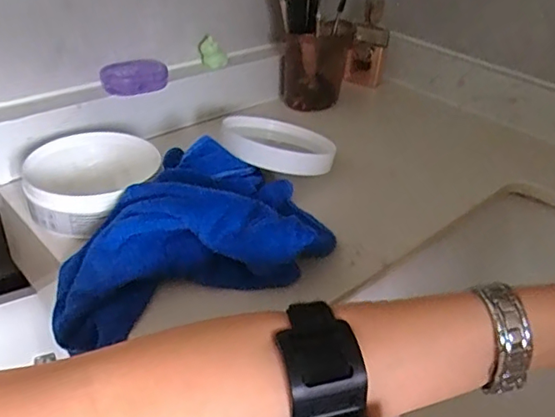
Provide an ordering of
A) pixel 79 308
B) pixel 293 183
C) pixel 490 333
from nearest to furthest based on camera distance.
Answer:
pixel 490 333
pixel 79 308
pixel 293 183

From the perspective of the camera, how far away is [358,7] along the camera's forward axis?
26.34 inches

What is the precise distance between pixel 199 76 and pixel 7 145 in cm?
19.2

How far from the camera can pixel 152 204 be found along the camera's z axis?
349mm

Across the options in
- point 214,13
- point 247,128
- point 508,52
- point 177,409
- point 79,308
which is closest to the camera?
point 177,409

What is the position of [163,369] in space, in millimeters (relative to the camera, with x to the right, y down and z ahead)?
(-50, 71, 236)

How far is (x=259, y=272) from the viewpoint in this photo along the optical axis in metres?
0.345

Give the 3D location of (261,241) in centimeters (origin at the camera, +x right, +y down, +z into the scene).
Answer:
(-1.0, 2.1, 33.8)

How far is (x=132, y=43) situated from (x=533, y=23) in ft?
1.431

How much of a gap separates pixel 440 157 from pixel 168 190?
0.332m

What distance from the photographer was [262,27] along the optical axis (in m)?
0.594

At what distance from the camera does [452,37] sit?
2.080 ft

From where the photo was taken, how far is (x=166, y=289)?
342 millimetres

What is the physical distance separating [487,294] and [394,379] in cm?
6.2

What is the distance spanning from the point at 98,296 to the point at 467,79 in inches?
19.51

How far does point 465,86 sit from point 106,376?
21.38 inches

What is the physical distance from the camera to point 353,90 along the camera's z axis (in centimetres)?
66.6

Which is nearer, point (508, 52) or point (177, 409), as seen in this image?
point (177, 409)

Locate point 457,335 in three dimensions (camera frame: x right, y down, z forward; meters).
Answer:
(0.084, 0.059, 0.250)

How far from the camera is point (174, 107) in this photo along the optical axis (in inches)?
20.67

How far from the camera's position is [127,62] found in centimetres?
50.0

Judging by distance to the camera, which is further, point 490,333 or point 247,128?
point 247,128

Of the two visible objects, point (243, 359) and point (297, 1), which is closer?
point (243, 359)
